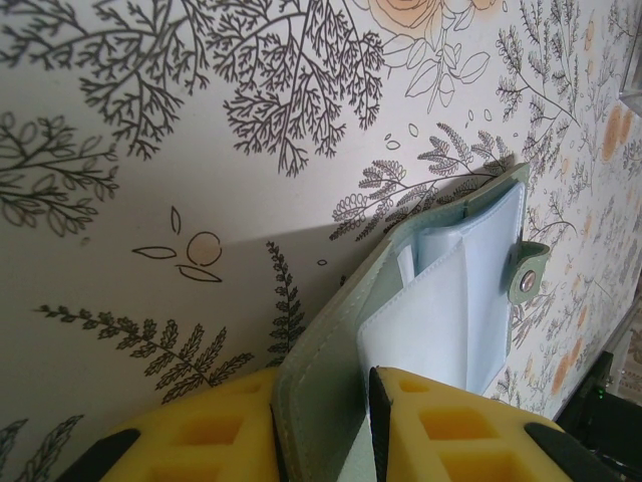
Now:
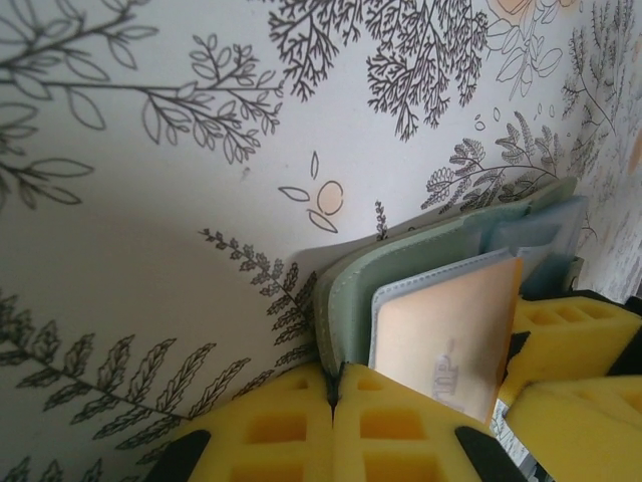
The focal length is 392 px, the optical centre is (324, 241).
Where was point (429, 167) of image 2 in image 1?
[333, 196]
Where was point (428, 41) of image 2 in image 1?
[304, 72]
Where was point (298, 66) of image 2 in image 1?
[131, 126]
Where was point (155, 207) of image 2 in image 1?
out of view
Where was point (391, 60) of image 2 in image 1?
[257, 99]
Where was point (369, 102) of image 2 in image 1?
[236, 146]
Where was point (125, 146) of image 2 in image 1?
out of view
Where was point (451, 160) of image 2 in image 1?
[361, 185]
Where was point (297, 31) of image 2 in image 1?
[122, 91]
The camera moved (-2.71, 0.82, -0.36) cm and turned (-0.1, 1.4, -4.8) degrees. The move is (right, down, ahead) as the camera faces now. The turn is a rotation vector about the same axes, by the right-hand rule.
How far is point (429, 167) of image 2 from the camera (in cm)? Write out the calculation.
In image 1: (333, 196)
Lens distortion: small
Without the rotation = (333, 196) rotated by (0.1, -1.4, 4.8) degrees = (327, 196)
Parallax in x = 327 − 429 = -102 px
Pixels from centre = 327 − 324 = 3 px
Depth = (focal length × move right − pixels from centre × move ahead) / parallax = (392 × (-2.71) − 3 × (-0.36)) / (-102) = (-1062.32 − (-1.08)) / (-102) = -1061.24 / (-102) = 10.4 cm
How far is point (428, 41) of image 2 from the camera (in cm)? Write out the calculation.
In image 1: (304, 72)
Lens distortion: small
Without the rotation = (304, 72) rotated by (0.1, -1.4, 4.8) degrees = (309, 70)
Parallax in x = 309 − 428 = -119 px
Pixels from centre = 309 − 324 = -15 px
Depth = (focal length × move right − pixels from centre × move ahead) / parallax = (392 × (-2.71) − (-15) × (-0.36)) / (-119) = (-1062.32 − 5.4) / (-119) = -1067.72 / (-119) = 9.0 cm
